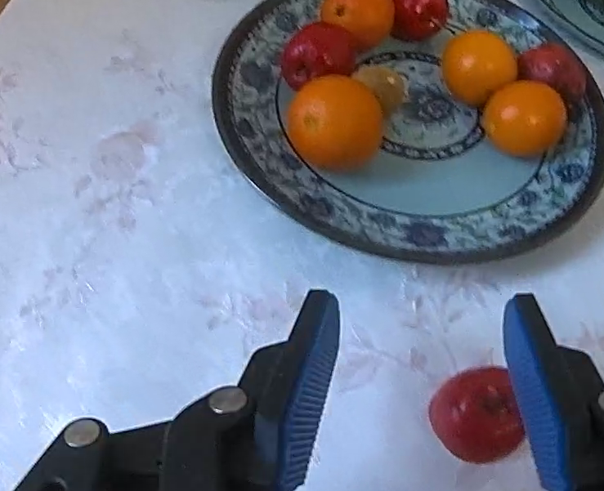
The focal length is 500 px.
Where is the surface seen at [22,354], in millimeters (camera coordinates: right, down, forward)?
(-104, 42, 161)

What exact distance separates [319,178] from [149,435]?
0.125 meters

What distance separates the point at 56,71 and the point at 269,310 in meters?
0.171

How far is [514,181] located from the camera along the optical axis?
189 mm

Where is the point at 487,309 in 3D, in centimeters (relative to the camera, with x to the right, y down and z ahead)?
(6.5, 2.4, 16.9)

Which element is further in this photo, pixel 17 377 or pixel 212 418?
pixel 17 377

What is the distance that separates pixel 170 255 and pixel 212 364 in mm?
44

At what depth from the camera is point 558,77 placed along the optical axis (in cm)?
18.5

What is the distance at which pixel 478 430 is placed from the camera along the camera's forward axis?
126 millimetres

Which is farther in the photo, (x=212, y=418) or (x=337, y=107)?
(x=337, y=107)

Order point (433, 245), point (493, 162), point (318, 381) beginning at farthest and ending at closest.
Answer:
1. point (493, 162)
2. point (433, 245)
3. point (318, 381)

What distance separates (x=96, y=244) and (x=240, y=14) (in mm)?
144

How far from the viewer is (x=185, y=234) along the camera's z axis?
7.26 inches

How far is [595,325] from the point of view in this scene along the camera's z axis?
0.163 metres

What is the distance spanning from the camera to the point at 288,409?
8.4 centimetres

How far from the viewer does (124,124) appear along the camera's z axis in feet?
0.690

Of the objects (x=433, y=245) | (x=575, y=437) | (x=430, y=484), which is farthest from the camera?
(x=433, y=245)

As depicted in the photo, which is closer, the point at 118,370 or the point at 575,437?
the point at 575,437

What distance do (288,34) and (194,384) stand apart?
163 mm

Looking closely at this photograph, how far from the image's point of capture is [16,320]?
0.167 metres

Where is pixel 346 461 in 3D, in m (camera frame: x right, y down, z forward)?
(0.011, 0.068, 0.146)

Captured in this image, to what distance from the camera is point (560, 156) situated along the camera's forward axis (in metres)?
0.192

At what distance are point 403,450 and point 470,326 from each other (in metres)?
0.050
